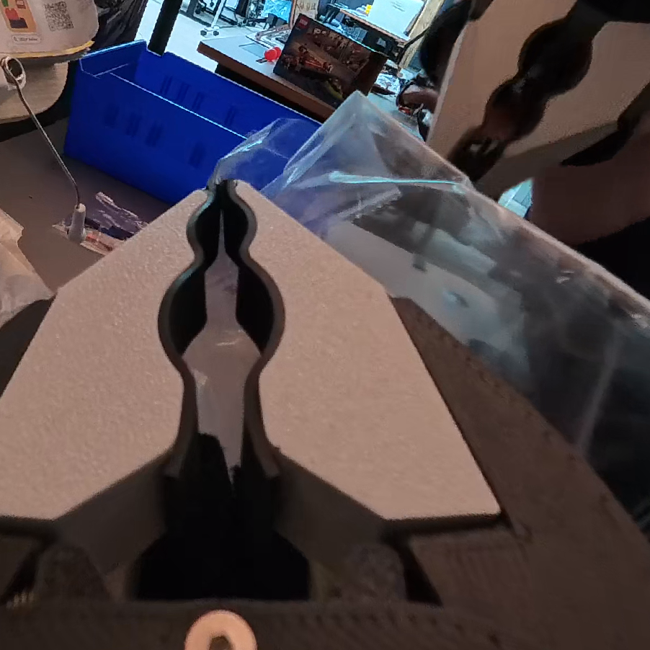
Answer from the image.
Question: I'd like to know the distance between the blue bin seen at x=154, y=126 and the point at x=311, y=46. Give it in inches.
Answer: 52.6 inches

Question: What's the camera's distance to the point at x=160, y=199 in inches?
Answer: 22.5 inches

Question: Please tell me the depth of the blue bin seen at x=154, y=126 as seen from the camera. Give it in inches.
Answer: 20.7 inches

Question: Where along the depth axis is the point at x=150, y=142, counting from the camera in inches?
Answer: 21.0 inches

